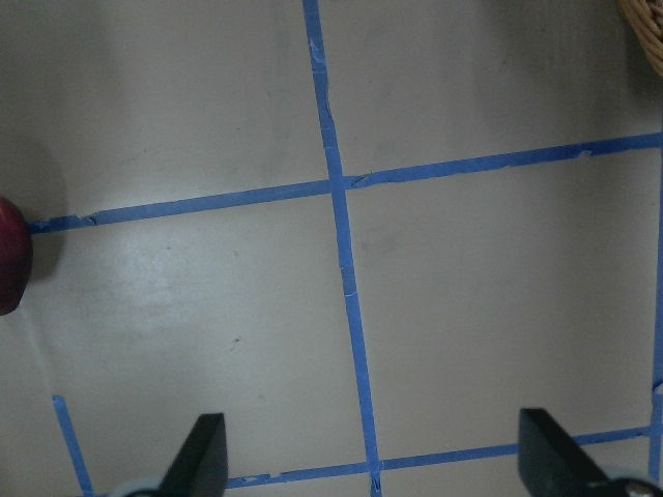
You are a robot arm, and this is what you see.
Query: in gripper frame, up/down to the dark red apple at (15, 235)?
(a) 48 millimetres down
(b) 48 millimetres up
Result: b
Query: After going 230 millimetres forward, am I still short of the dark red apple at (15, 235)?
(a) Yes
(b) No
Result: b
Query: Measure the sideways offset of the dark red apple at (15, 235) from the jaws.
(a) 231 millimetres left
(b) 231 millimetres right
Result: a
